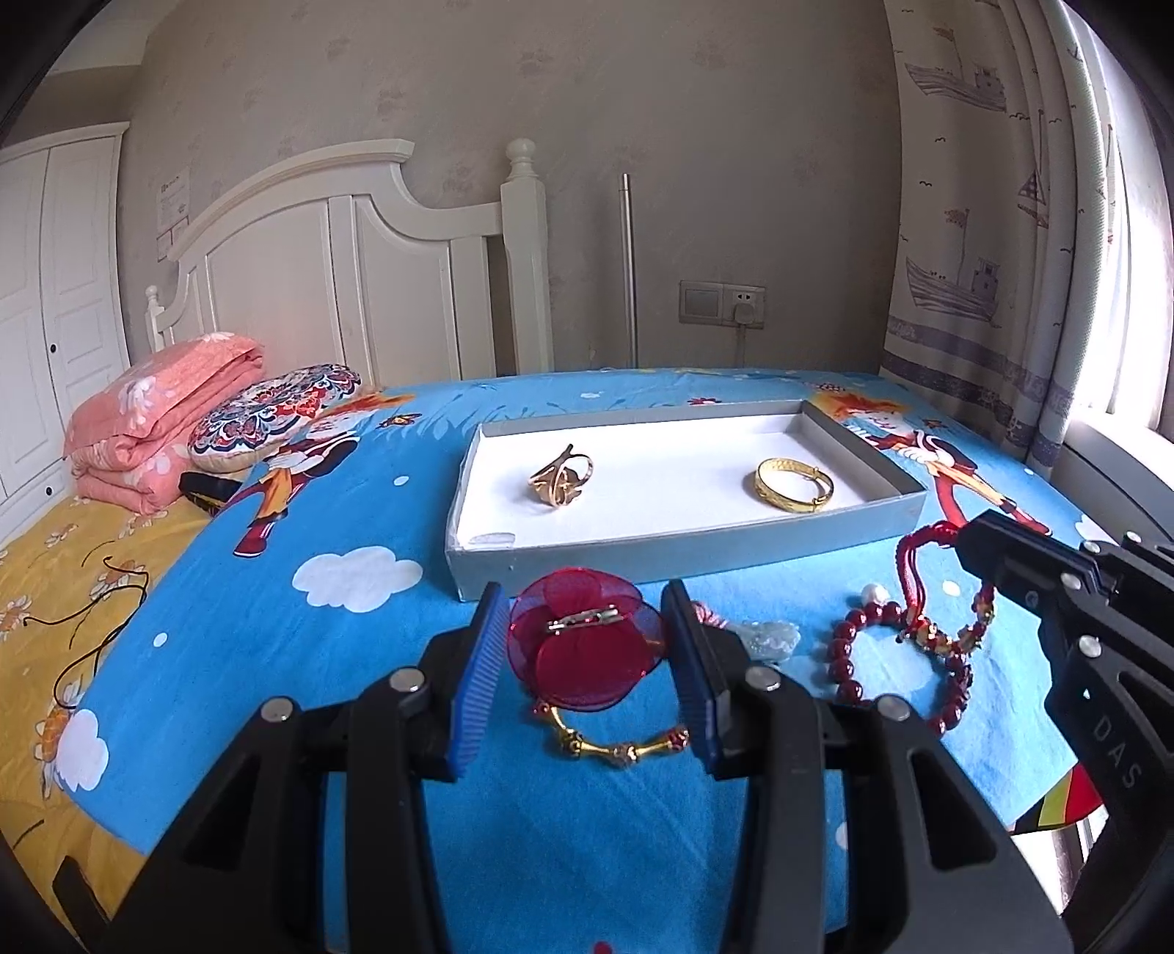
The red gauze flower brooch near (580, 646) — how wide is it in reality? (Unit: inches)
1.6in

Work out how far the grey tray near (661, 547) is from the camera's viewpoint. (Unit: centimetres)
21.7cm

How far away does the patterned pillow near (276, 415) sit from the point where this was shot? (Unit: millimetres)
603mm

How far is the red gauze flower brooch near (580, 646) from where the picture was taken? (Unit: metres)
0.113m

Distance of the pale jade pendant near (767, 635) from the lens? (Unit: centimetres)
17.7cm

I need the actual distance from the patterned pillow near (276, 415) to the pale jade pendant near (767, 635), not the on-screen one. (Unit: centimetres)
73.9cm

